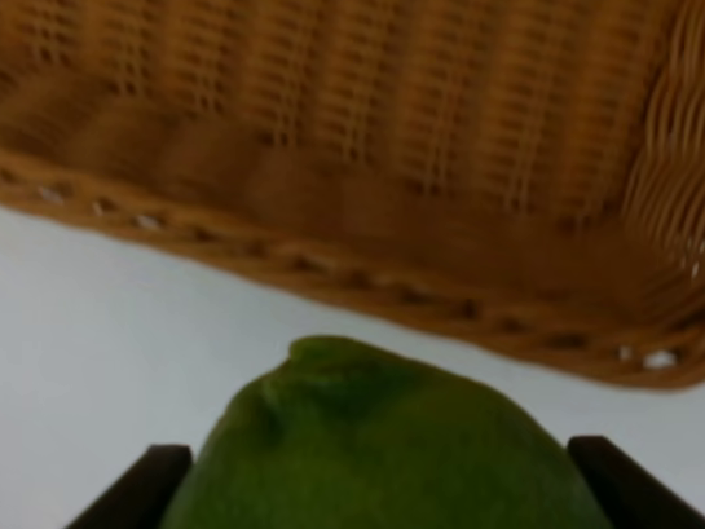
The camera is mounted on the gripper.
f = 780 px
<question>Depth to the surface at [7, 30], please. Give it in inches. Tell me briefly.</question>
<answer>Close to 9.5 inches.</answer>
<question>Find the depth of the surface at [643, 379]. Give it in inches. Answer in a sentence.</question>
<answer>It's about 8.0 inches away.</answer>
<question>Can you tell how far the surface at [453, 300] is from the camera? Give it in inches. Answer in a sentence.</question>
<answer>The depth is 8.0 inches.</answer>
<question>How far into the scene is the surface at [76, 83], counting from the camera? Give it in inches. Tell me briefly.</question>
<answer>9.4 inches, roughly.</answer>
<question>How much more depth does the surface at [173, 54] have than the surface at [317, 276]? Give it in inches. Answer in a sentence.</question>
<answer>The surface at [173, 54] sits 1.6 inches further back.</answer>
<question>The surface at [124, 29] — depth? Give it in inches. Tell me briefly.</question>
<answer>About 9.5 inches from the camera.</answer>
